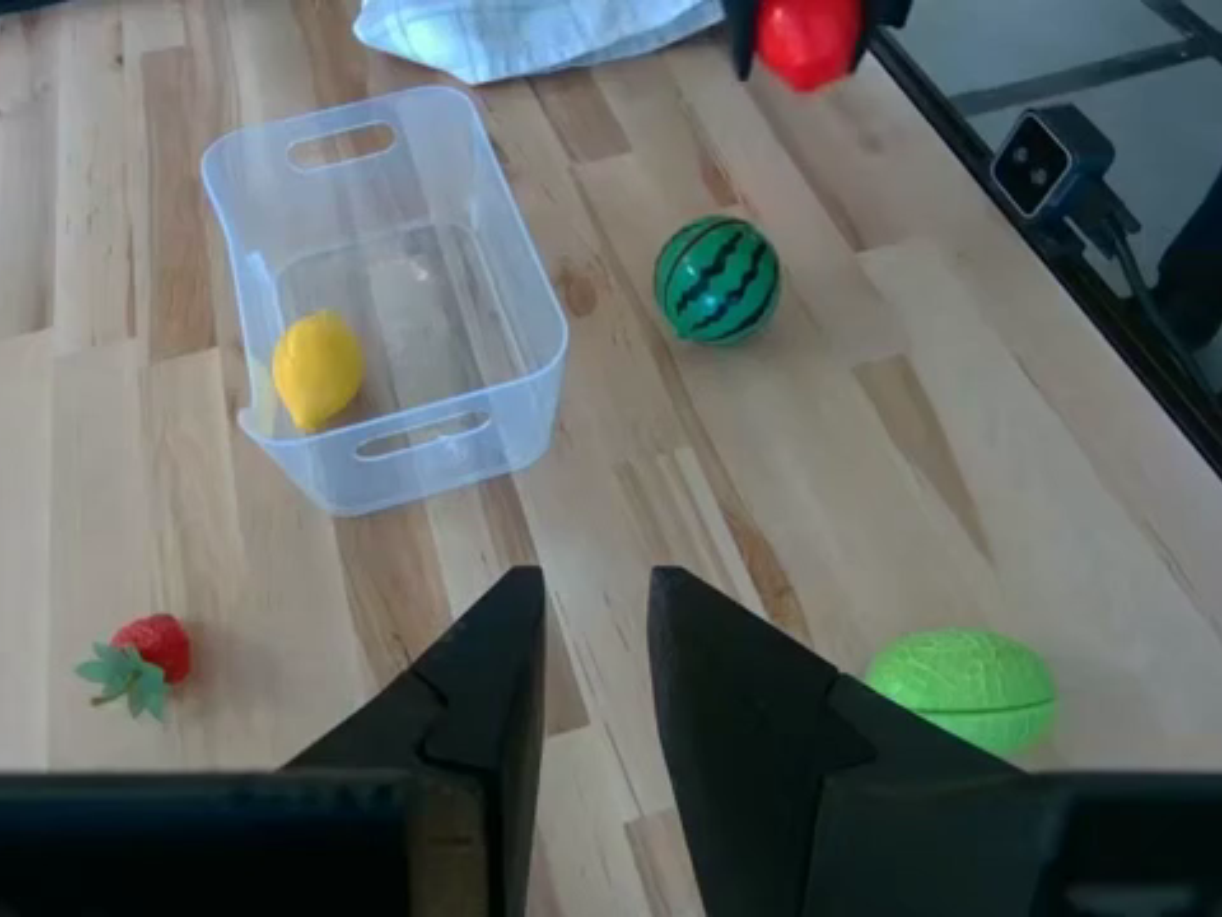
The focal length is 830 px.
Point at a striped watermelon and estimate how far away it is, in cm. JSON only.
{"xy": [719, 263], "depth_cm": 39.4}
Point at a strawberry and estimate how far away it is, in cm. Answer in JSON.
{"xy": [141, 663], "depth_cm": 33.1}
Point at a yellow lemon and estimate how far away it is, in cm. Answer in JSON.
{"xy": [316, 365], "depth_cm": 39.3}
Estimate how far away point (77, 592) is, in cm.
38.0
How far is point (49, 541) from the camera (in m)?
0.394
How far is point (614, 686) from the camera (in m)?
0.348
